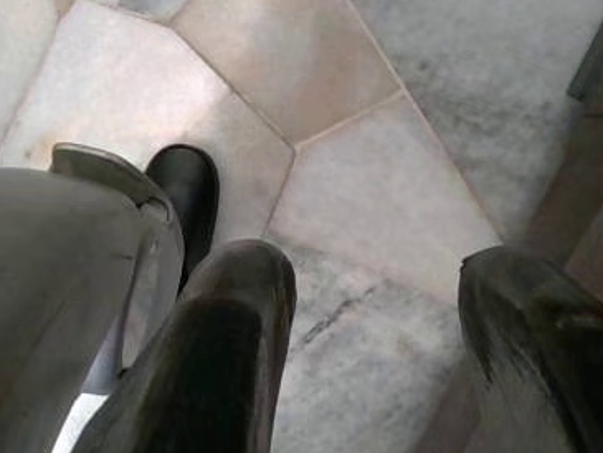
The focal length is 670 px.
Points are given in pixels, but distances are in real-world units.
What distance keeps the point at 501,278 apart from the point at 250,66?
1.756ft

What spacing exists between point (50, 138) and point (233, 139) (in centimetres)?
15.7

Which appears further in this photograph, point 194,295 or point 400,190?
point 400,190

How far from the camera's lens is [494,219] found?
2.063ft

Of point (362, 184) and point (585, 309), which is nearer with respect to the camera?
point (585, 309)

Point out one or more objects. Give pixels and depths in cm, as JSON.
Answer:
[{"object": "floor", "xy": [299, 52], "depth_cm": 59.6}]

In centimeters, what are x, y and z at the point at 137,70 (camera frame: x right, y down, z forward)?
(-14.2, -13.6, 58.8)

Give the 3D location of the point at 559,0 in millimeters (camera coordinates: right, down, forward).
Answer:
(232, -204, 595)

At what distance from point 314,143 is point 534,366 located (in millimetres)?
548

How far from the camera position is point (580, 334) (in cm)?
7.0

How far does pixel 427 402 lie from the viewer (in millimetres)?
657

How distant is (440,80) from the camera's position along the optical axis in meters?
0.605

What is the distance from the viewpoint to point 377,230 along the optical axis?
627 millimetres

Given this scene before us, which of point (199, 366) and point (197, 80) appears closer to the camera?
point (199, 366)

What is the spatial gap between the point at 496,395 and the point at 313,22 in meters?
0.547

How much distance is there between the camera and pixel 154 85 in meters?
0.592

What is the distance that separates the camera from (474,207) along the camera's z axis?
62.6 cm

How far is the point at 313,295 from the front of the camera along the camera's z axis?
2.088 ft
